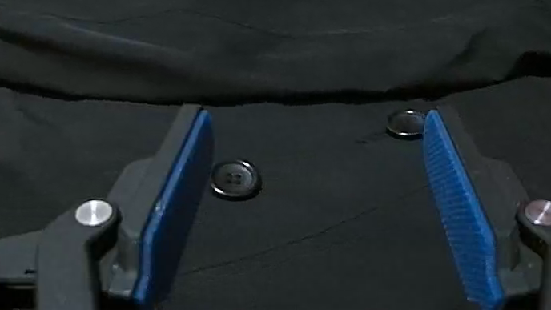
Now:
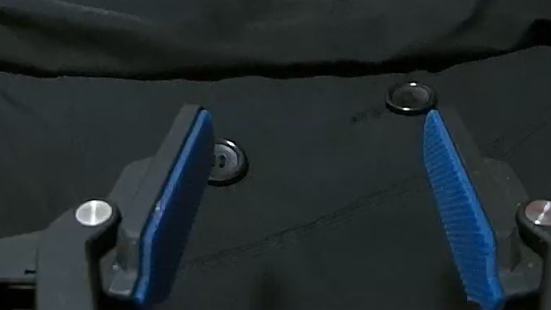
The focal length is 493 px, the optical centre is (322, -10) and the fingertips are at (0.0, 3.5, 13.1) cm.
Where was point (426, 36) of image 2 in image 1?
[426, 67]
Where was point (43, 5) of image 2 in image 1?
[65, 31]
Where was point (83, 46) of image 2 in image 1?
[106, 71]
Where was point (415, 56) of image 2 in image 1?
[415, 86]
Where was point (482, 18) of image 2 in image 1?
[477, 51]
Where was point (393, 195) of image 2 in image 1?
[396, 208]
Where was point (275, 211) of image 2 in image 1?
[285, 222]
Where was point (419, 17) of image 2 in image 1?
[420, 49]
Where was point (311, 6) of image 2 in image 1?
[320, 38]
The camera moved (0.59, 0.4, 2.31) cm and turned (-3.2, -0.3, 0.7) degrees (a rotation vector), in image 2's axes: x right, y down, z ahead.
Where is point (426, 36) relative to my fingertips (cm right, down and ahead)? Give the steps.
Match in image 1: (426, 67)
Lens distortion: small
Without the rotation = (426, 67) rotated by (3.2, 0.3, -0.7) degrees = (429, 38)
Parallax in x = 429 - 426 = 3 px, too small to triangulate
Estimated depth: about 24.8 cm
Right of the camera = (x - centre x) * depth / focal length = (426 - 322) * 24.8 / 493 = 5.2 cm
Down from the camera = (y - centre y) * depth / focal length = (36 - (-10)) * 24.8 / 493 = 2.3 cm
From the fingertips = (right, down, depth) - fingertips = (5.2, 2.3, 24.8) - (0.0, 3.5, 13.1) = (5.2, -1.2, 11.7) cm
Is that point where the fingertips would close? no
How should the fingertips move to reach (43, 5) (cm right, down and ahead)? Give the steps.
Match in image 1: (65, 31)
Lens distortion: too large to triangulate
Estimated depth: about 25.3 cm
Right of the camera: about -16.2 cm
Down from the camera: about 0.9 cm
From the fingertips = (right, down, depth) - fingertips = (-16.2, 0.9, 25.3) - (0.0, 3.5, 13.1) = (-16.2, -2.6, 12.2) cm
Is that point where the fingertips would close? no
